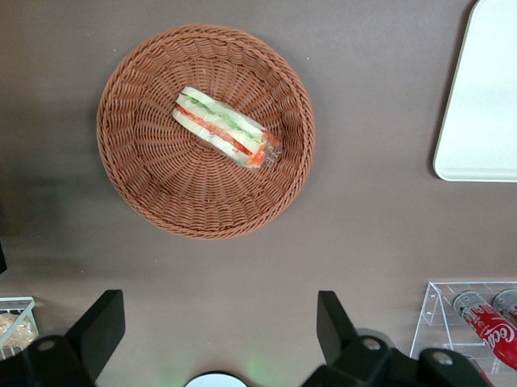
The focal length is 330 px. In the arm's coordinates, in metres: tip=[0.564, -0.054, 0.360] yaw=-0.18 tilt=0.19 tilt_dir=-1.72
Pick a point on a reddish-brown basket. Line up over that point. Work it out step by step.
Reddish-brown basket: pixel (143, 160)
Where the gripper would land: (234, 164)
Error right in the picture ≈ -0.140 m
Error up in the picture ≈ -0.022 m
Picture right, in the arm's axes = (cos(yaw), sin(yaw)) = (cos(-0.18), sin(-0.18)) = (0.984, -0.179)
Picture up, in the arm's axes = (-sin(yaw), cos(yaw)) = (0.179, 0.984)
Move = error right · picture right + error up · picture up = -0.140 · (0.984, -0.179) + (-0.022) · (0.179, 0.984) = (-0.142, 0.003) m
Goal = tip + move = (0.564, -0.054) + (-0.142, 0.003) = (0.422, -0.051) m
Length of the move = √((-0.142)² + 0.003²) = 0.142 m
Lined up to begin with (within 0.02 m)? 0.142 ≥ 0.02, so no
